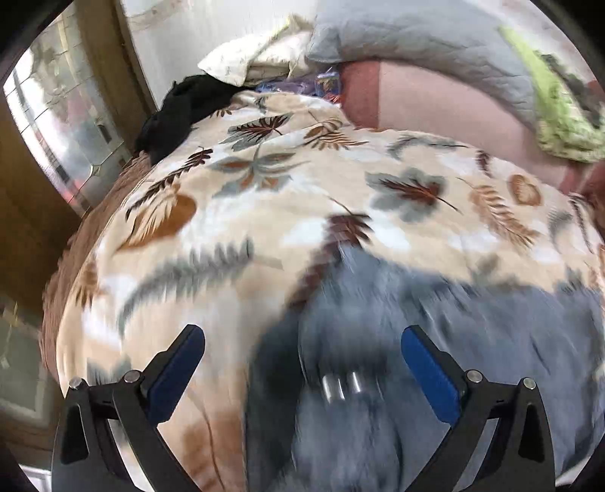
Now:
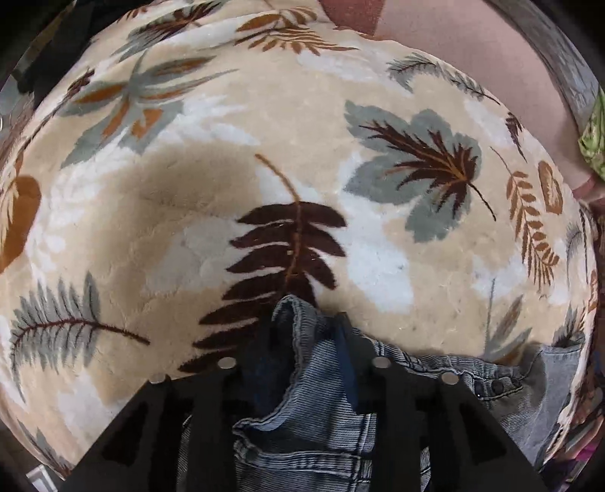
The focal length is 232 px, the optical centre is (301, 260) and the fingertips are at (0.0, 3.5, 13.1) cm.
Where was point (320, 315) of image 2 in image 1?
[366, 253]
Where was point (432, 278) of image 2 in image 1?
[420, 240]
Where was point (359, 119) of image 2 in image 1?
[371, 179]
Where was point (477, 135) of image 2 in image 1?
[446, 173]
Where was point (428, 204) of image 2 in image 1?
[412, 209]
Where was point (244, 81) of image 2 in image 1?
[315, 166]
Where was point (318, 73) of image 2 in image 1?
[349, 160]
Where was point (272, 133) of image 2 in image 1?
[333, 189]
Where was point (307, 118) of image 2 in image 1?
[348, 181]
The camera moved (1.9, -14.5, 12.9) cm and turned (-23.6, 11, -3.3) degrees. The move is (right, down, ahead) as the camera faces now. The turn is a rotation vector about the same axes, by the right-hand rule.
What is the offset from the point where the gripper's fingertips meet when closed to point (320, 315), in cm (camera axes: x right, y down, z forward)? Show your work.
Match in image 1: (366, 253)
Lens distortion: small
With the camera's turn undone = (366, 253) rotated by (23.6, -11, 3.3) degrees = (327, 155)
Parallax in y = 155 - 315 = -160 px
Pixels from centre = 155 - 260 = -105 px
Depth = (focal length * move down - pixels from centre * move ahead) / parallax = (232 * (-14.5) - (-105) * 12.9) / (-160) = (-3364 - (-1354.5)) / (-160) = -2009.5 / (-160) = 12.6 cm
Right of the camera = (x - centre x) * depth / focal length = (320 - 301) * 12.6 / 232 = 1.0 cm
Down from the camera = (y - centre y) * depth / focal length = (315 - 260) * 12.6 / 232 = 3.0 cm
Offset = (right, down, depth) - fingertips = (1.0, 3.0, 12.6) - (0.0, 3.5, 13.1) = (1.0, -0.5, -0.5) cm
Between the fingers? yes
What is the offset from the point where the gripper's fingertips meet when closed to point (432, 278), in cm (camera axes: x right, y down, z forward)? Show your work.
Match in image 1: (420, 240)
Lens distortion: significant, but it mostly cancels in the depth
With the camera's turn undone = (420, 240) rotated by (23.6, -11, 3.3) degrees = (382, 146)
Parallax in y = 146 - 278 = -132 px
Pixels from centre = 146 - 260 = -114 px
Depth = (focal length * move down - pixels from centre * move ahead) / parallax = (232 * (-14.5) - (-114) * 12.9) / (-132) = (-3364 - (-1470.6)) / (-132) = -1893.4 / (-132) = 14.3 cm
Right of the camera ≈ 9.1 cm
Down from the camera ≈ 1.3 cm
Offset = (right, down, depth) - fingertips = (9.1, 1.3, 14.3) - (0.0, 3.5, 13.1) = (9.1, -2.2, 1.2) cm
Between the fingers? no
